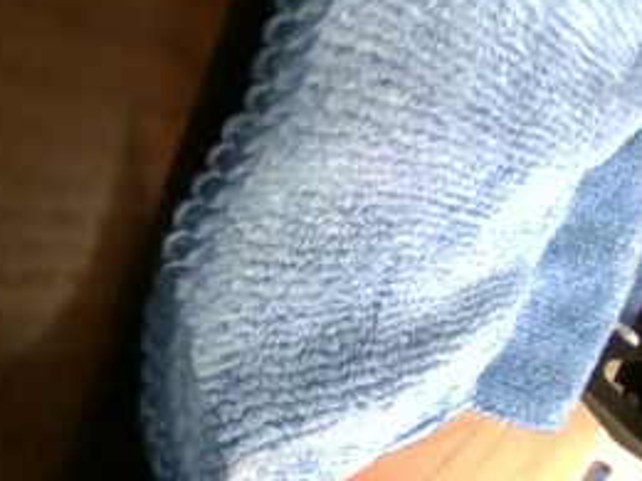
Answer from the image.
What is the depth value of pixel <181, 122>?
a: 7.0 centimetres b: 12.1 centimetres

a

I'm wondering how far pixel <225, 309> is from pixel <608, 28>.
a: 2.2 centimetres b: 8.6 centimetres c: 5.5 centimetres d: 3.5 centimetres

b

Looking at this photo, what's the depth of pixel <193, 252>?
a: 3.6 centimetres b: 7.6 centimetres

b

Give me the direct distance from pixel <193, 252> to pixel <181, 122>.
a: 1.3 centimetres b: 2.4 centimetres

a

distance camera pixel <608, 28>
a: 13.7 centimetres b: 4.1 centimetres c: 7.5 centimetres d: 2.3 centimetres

a

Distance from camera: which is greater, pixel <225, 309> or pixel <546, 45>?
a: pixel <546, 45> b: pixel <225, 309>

a

